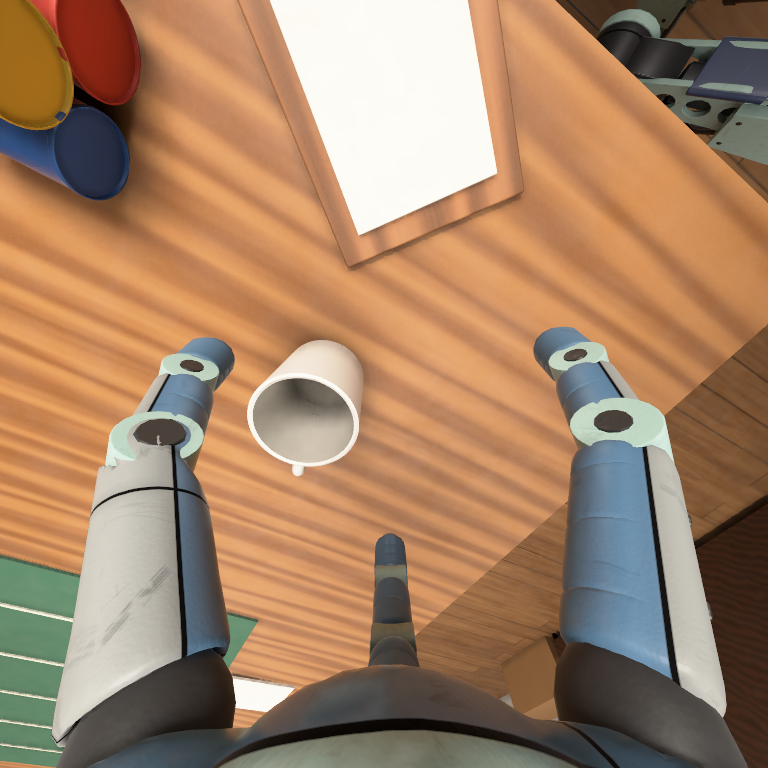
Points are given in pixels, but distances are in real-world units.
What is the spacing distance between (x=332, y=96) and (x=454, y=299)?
0.177m

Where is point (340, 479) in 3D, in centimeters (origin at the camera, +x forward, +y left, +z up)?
(36.4, 5.8, -12.7)

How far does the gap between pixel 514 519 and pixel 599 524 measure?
1.370 ft

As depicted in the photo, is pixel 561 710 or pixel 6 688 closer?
pixel 561 710

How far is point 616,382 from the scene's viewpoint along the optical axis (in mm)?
74

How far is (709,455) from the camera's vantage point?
50.96 inches

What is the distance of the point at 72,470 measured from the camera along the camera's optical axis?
1.160 feet

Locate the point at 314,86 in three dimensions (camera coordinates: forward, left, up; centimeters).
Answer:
(19.4, 4.9, 21.1)

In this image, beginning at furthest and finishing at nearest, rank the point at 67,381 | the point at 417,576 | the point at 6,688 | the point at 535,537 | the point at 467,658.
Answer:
the point at 467,658 > the point at 535,537 > the point at 6,688 > the point at 417,576 > the point at 67,381

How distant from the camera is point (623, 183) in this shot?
227 millimetres

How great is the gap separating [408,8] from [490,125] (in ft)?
0.283

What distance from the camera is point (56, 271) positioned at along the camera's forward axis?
0.253 metres

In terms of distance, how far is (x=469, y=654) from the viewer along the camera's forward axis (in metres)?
2.116

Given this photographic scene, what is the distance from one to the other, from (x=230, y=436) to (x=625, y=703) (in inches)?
14.56

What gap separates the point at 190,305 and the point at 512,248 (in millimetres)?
309

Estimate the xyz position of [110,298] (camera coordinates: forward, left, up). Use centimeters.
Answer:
(26.3, 26.3, 8.2)

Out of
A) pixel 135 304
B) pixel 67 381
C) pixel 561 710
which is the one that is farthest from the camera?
pixel 67 381

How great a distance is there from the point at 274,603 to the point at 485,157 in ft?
2.252

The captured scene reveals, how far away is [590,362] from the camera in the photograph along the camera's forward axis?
0.085 m

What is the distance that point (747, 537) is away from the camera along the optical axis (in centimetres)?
138.9

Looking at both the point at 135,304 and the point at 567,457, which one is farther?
the point at 567,457

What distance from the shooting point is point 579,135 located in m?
0.214

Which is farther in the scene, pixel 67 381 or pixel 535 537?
pixel 535 537
